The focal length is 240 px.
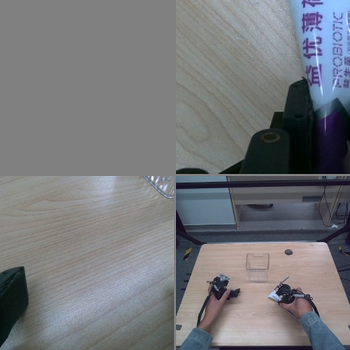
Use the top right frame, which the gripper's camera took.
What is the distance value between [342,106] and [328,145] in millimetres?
15

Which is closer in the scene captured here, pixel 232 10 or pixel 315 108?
pixel 315 108

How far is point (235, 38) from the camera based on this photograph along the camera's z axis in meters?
0.121

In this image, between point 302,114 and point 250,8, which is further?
point 250,8

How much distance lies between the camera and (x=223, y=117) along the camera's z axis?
120mm

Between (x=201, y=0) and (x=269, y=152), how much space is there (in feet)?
0.303

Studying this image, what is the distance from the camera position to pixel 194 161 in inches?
4.81

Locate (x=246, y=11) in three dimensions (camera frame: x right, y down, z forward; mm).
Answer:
(-7, -37, 121)

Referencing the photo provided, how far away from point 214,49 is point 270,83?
3.2 cm

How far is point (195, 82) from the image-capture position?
0.124 metres

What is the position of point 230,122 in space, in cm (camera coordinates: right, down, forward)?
(-1.5, 1.7, 11.9)

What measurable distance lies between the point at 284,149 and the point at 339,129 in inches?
1.02

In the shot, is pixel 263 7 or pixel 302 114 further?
pixel 263 7

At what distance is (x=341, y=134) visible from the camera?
0.260ft

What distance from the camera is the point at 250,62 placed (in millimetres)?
119

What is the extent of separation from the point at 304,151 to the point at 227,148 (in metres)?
0.055

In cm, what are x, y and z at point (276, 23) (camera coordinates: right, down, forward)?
(0.7, -3.1, 11.7)

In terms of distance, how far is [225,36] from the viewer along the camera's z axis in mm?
122

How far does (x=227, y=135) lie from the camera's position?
11.9 cm

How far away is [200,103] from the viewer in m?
0.123

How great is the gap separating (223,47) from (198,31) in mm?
15
